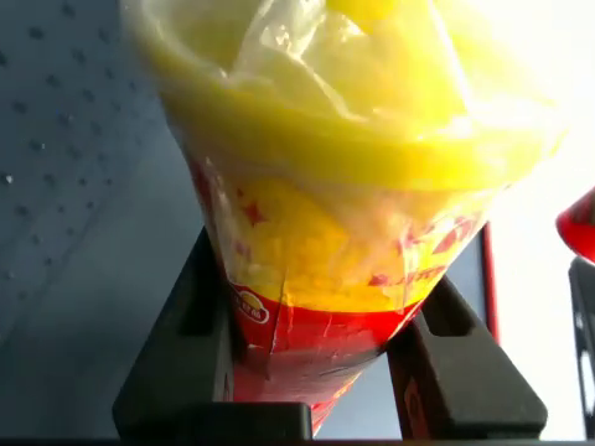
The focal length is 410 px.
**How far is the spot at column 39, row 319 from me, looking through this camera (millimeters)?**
242 mm.

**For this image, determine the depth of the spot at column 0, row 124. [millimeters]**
207 mm.

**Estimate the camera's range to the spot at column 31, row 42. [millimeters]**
217 mm.

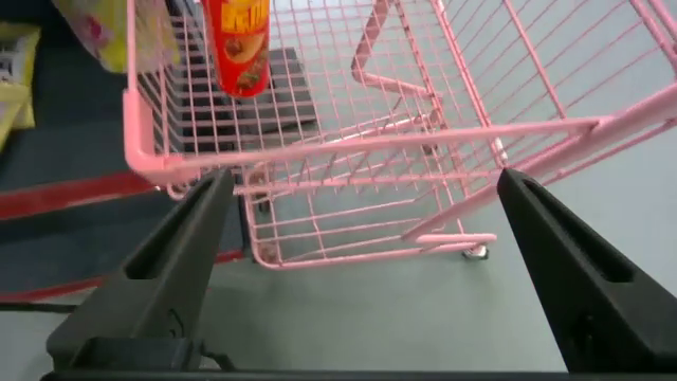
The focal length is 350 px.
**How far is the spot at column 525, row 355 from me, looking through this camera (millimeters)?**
925 mm.

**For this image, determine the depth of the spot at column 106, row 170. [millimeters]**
507 mm.

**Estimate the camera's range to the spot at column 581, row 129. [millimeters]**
305 mm.

